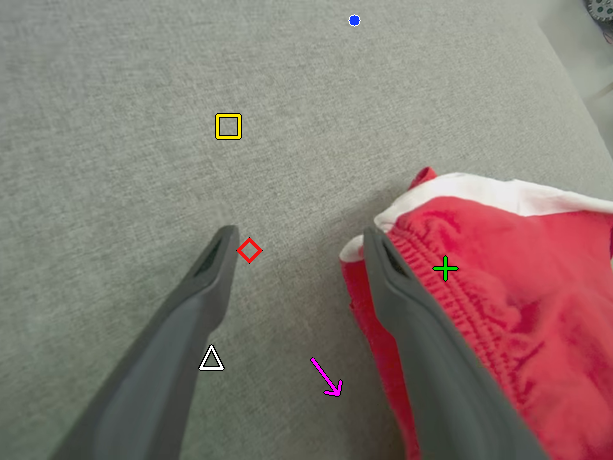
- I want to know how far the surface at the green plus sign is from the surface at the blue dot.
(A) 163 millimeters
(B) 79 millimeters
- (A) 163 millimeters
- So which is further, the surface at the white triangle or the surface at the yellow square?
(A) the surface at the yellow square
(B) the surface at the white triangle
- (A) the surface at the yellow square
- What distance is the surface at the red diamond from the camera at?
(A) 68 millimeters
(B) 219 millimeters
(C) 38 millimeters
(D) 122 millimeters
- (D) 122 millimeters
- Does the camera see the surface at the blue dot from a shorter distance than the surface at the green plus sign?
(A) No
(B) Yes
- (A) No
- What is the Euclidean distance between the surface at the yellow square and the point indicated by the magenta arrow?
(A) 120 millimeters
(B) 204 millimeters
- (A) 120 millimeters
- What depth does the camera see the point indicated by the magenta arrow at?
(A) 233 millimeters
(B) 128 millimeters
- (B) 128 millimeters
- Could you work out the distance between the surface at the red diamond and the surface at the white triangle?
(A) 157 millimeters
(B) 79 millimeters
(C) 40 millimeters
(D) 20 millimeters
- (C) 40 millimeters
